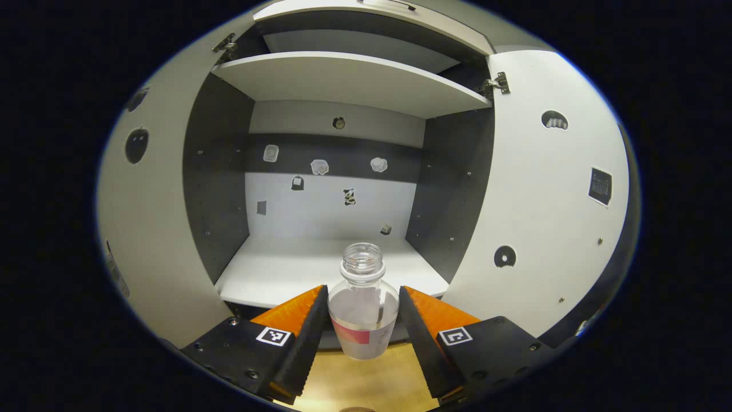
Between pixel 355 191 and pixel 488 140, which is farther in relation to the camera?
pixel 355 191

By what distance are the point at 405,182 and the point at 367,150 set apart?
0.477 ft

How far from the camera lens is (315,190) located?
44.9 cm

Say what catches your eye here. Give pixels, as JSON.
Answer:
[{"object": "cabinet", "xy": [337, 269]}, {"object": "wooden table", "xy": [372, 383]}, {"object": "coaster", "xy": [355, 408]}]

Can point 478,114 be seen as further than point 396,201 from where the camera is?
No

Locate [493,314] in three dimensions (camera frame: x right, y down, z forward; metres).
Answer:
(0.194, 0.183, 0.182)

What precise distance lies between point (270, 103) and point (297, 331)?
1.716ft

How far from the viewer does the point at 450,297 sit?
28.5 cm

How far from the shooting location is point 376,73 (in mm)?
221

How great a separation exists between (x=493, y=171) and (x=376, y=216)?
33.1cm

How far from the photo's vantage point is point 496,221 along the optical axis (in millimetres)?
233

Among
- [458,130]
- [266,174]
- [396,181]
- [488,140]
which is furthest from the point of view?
[396,181]

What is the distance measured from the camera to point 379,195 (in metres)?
0.49

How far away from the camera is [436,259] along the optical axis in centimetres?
37.7

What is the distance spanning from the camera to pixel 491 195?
0.810 feet

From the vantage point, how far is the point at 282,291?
26.8 centimetres

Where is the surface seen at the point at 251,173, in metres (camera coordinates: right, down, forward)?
(-0.297, -0.105, 0.397)

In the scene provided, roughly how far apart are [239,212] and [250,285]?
8.56 inches
